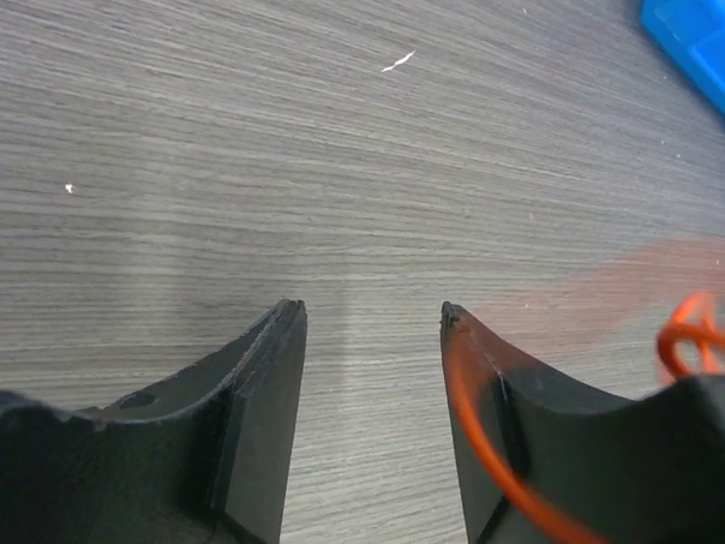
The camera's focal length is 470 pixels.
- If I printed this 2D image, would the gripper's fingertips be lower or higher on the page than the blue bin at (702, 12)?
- The gripper's fingertips are lower in the 2D image.
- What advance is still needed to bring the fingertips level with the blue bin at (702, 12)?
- The blue bin at (702, 12) is 25.1 cm ahead.
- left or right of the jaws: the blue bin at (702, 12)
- Should be right.
